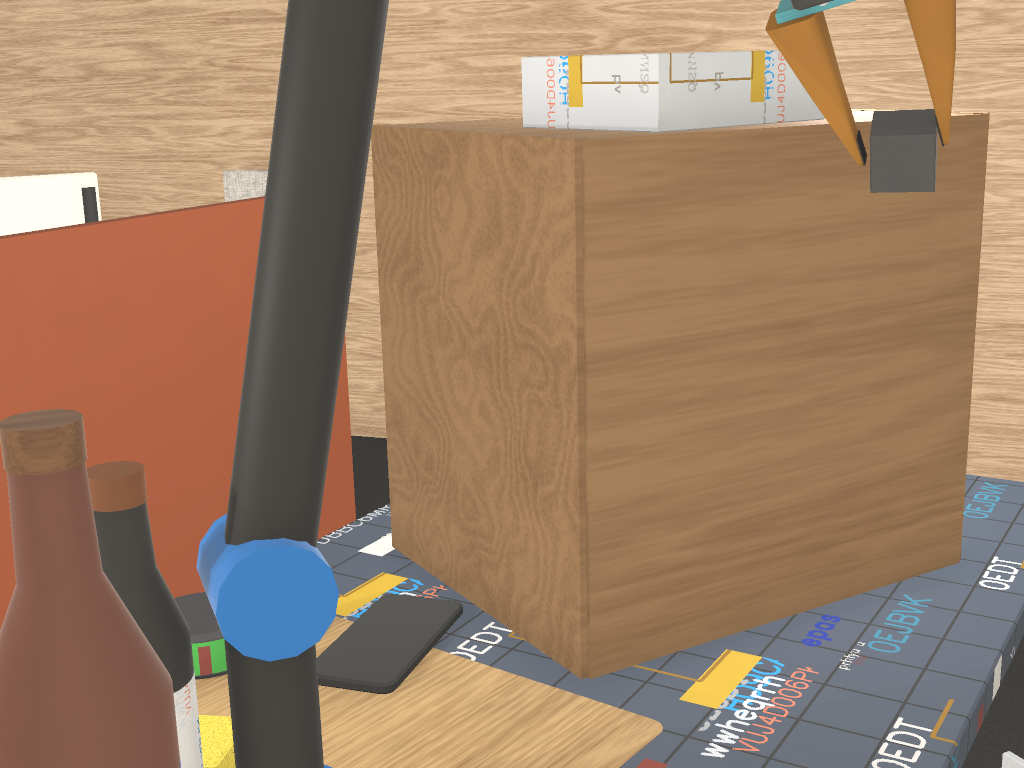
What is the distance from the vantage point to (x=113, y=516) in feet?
2.094

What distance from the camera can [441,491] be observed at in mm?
1058

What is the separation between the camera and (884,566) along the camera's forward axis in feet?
3.431

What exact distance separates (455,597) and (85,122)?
3.141m

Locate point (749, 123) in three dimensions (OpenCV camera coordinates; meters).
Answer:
(0.172, -0.189, 0.924)

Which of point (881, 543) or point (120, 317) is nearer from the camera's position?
point (881, 543)

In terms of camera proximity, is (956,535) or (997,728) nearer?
(956,535)

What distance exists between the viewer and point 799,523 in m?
0.984

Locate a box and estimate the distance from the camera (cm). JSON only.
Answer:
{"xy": [662, 91], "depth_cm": 86.2}

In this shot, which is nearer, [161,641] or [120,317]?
[161,641]

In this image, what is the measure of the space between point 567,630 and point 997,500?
0.548m

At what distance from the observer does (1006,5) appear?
2903 millimetres

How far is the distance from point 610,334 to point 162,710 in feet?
1.439

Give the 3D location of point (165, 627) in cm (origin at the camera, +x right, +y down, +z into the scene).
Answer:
(-17.8, 12.5, 65.5)

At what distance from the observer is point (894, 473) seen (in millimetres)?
1029

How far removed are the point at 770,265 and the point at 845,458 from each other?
0.592 ft

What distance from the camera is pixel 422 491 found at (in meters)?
1.090

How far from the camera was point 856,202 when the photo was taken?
3.109 ft
